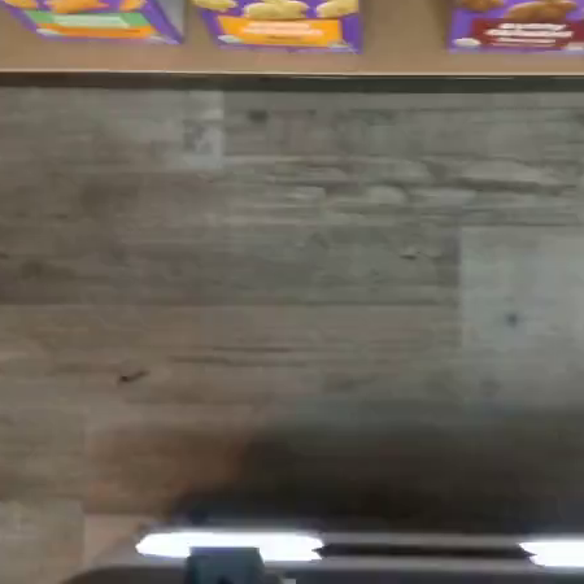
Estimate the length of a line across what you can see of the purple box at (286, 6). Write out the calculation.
Real size: about 13.6 cm
Edge pixels: (196, 6), (358, 6)
Size in the image = 358 - 196 = 162 px
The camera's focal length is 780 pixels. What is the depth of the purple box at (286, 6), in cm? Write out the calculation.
Depth = focal length * real size / size in the image = 780 * 13.6 / 162 = 65.5 cm
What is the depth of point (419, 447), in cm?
79.3
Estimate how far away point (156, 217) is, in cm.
82.1
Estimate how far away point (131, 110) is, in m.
0.83
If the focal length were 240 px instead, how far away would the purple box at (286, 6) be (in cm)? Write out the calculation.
Depth = focal length * real size / size in the image = 240 * 13.6 / 162 = 20.1 cm
